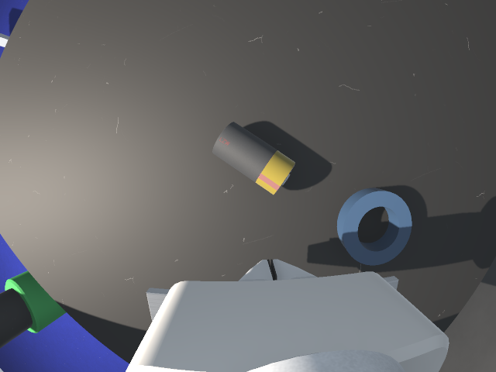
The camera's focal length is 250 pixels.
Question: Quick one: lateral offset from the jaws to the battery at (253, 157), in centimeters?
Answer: About 1.1cm to the left.

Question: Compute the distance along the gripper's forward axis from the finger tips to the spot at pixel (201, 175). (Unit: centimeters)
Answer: 3.3cm ahead.

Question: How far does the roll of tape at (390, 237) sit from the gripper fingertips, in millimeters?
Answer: About 91mm from the roll of tape at (390, 237).

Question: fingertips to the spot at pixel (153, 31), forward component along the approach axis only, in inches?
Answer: 1.6in along the approach axis.

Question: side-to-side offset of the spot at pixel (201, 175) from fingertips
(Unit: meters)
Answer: Close to 0.049m to the left.

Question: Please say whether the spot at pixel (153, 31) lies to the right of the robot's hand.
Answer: nope

